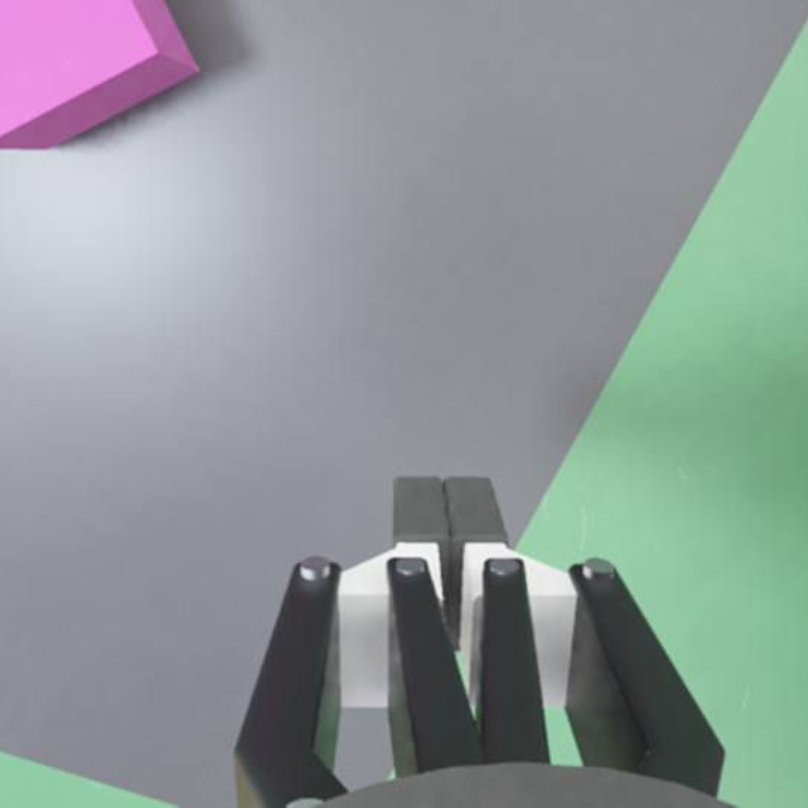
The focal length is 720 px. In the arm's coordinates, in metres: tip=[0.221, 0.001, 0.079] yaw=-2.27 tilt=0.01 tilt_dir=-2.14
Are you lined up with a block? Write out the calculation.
Block: pixel (42, 63)
Going straight down, the gripper lands at: (423, 395)
Error right in the picture ≈ -0.094 m
Error up in the picture ≈ 0.095 m
Picture right, in the arm's axes = (cos(yaw), sin(yaw)) = (cos(-2.27), sin(-2.27)) = (-0.644, -0.765)
Picture up, in the arm's axes = (-sin(yaw), cos(yaw)) = (0.765, -0.644)
Move = error right × picture right + error up × picture up = -0.094 × (-0.644, -0.765) + 0.095 × (0.765, -0.644) = (0.133, 0.011) m
New position = tip + move = (0.221, 0.001) + (0.133, 0.011) = (0.354, 0.012) m
Distance to move = √(0.133² + 0.011²) = 0.133 m
Lined up (within 0.02 m)? 0.133 ≥ 0.02, so no
